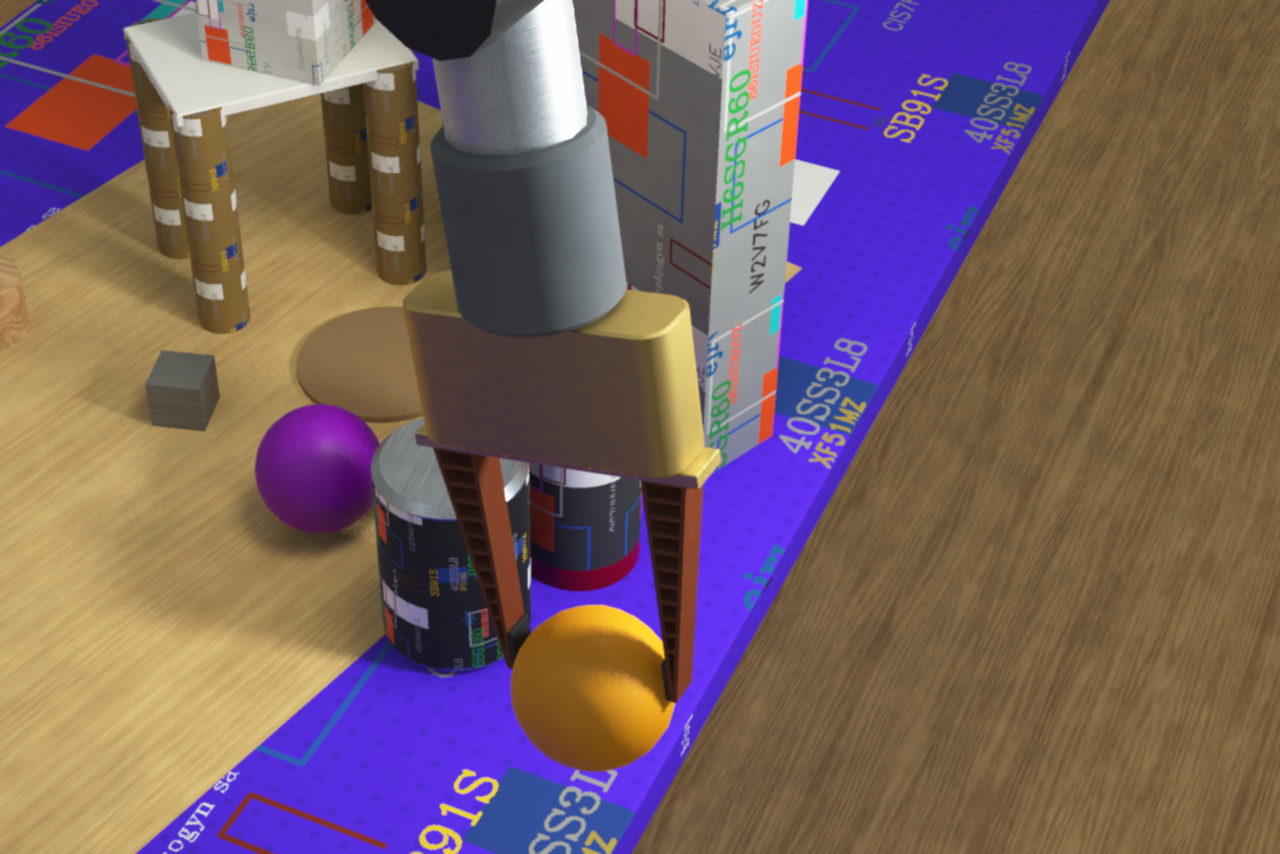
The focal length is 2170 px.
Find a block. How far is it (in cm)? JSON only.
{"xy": [182, 390], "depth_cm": 117.8}
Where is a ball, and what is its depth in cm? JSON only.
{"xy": [317, 468], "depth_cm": 109.2}
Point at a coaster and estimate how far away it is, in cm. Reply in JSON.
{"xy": [362, 366], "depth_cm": 123.5}
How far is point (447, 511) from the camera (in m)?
0.99
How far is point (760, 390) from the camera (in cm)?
116.9
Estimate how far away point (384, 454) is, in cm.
102.0
